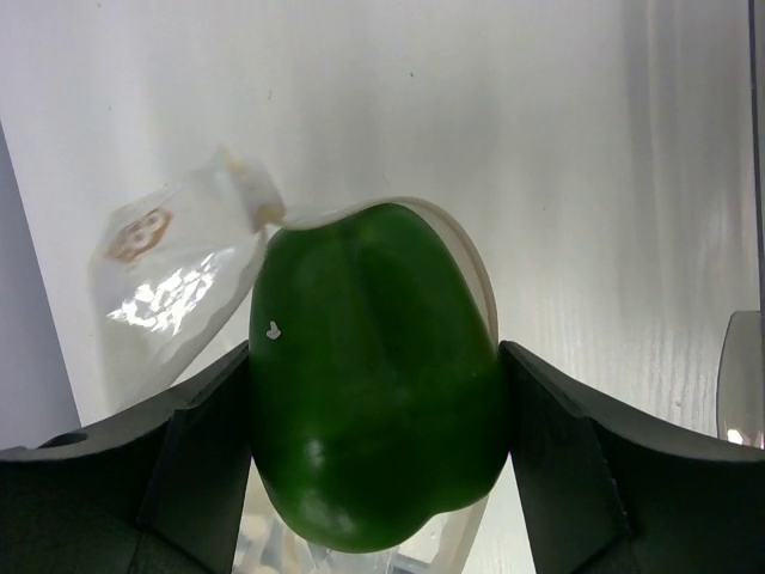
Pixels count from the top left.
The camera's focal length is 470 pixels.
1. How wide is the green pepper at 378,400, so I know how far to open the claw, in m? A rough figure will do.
Approximately 0.07 m.
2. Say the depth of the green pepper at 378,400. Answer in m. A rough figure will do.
Approximately 0.10 m.
